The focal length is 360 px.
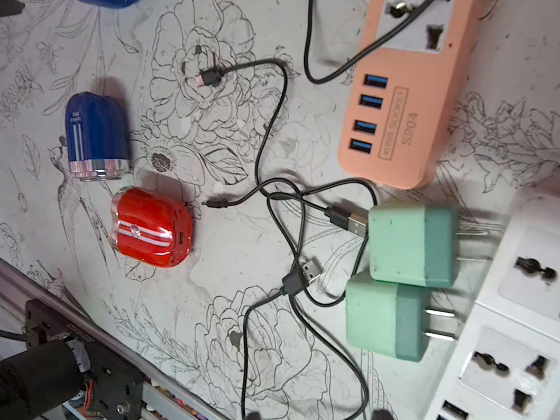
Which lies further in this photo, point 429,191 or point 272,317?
point 272,317

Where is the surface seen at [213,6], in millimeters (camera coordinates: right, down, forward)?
(-47, -138, 275)

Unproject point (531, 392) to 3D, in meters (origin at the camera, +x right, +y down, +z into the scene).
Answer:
(0.120, 0.081, 0.155)

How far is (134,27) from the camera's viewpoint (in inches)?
12.73

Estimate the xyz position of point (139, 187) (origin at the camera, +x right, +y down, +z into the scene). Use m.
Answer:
(-0.115, -0.017, 0.313)

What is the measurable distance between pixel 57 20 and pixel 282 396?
0.392 meters

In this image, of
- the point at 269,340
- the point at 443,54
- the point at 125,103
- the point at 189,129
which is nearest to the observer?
the point at 443,54

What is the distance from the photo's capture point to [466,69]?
18.5cm

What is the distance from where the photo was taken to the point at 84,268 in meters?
0.408

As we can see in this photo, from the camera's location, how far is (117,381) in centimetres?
37.7

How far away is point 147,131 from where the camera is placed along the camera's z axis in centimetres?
32.9

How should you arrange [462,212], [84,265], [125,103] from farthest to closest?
1. [84,265]
2. [125,103]
3. [462,212]

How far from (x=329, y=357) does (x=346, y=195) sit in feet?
0.361

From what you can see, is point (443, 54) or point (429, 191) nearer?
point (443, 54)

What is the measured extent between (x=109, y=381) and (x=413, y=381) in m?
0.319

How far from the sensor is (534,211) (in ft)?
0.485

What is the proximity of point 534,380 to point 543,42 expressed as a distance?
0.500ft

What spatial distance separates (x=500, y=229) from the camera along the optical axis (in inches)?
7.19

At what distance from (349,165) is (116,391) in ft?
1.119

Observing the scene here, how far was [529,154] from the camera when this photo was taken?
17.3cm

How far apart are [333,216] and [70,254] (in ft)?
1.083

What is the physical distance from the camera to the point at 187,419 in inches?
13.45

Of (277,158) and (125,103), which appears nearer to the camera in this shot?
(277,158)
